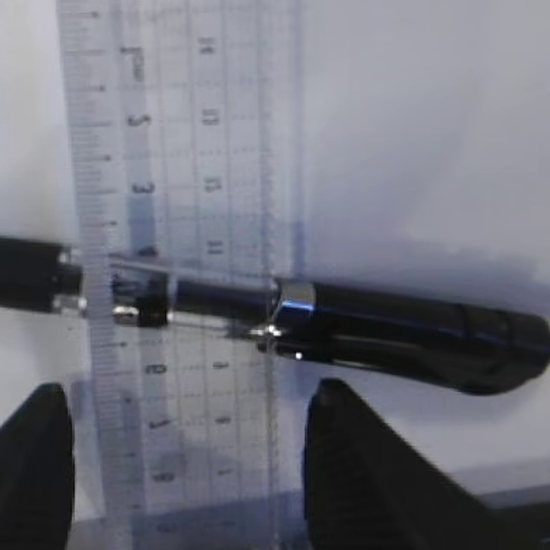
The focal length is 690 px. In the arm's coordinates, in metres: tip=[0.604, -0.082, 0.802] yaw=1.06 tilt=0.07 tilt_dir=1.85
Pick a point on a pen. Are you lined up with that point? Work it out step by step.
Pen: pixel (464, 347)
Where the gripper would land: (186, 398)
Gap right in the image: about 0.047 m
Gap up in the image: about 0.010 m
Image right, in the arm's axes = (cos(yaw), sin(yaw)) = (cos(1.06), sin(1.06)) = (0.489, 0.872)
Image up, in the arm's axes = (-sin(yaw), cos(yaw)) = (-0.872, 0.489)
Move = gap right * image right + gap up * image up = 0.047 * (0.489, 0.872) + 0.010 * (-0.872, 0.489) = (0.014, 0.046) m
New position = tip + move = (0.604, -0.082) + (0.014, 0.046) = (0.618, -0.036) m
Distance to move = sqrt(0.014^2 + 0.046^2) = 0.048 m
Lined up (within 0.02 m)? 0.048 >= 0.02, so no
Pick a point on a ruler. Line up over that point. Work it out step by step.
Ruler: pixel (167, 28)
Where the gripper would land: (186, 398)
Gap right in the image: about -0.003 m
Gap up in the image: about 0.061 m
Image right, in the arm's axes = (cos(yaw), sin(yaw)) = (cos(1.06), sin(1.06)) = (0.489, 0.872)
Image up, in the arm's axes = (-sin(yaw), cos(yaw)) = (-0.872, 0.489)
Move = gap right * image right + gap up * image up = -0.003 * (0.489, 0.872) + 0.061 * (-0.872, 0.489) = (-0.055, 0.027) m
New position = tip + move = (0.604, -0.082) + (-0.055, 0.027) = (0.549, -0.055) m
Distance to move = sqrt((-0.055)^2 + 0.027^2) = 0.061 m
Lined up before moving (within 0.02 m)? 0.061 >= 0.02, so no
